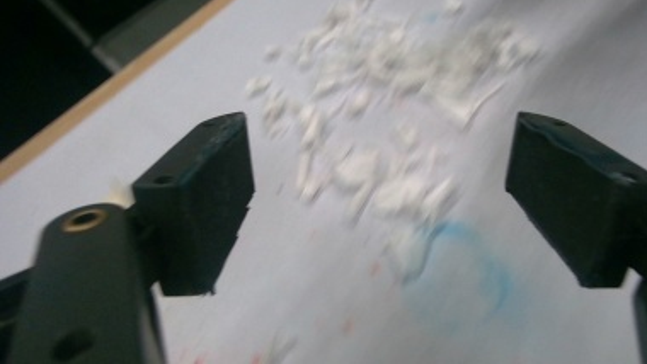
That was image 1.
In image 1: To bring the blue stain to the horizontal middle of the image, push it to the left.
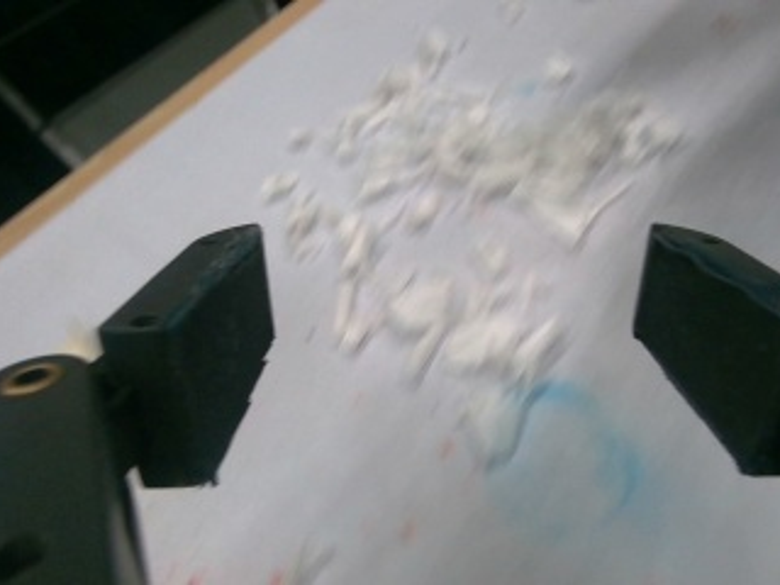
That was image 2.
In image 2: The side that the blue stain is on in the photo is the right.
